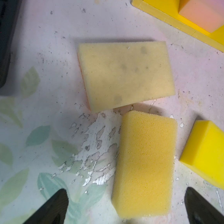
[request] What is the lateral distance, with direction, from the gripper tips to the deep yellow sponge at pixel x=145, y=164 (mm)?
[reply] Close to 25 mm right.
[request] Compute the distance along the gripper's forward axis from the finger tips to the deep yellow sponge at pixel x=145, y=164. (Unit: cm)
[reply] About 5.3 cm.
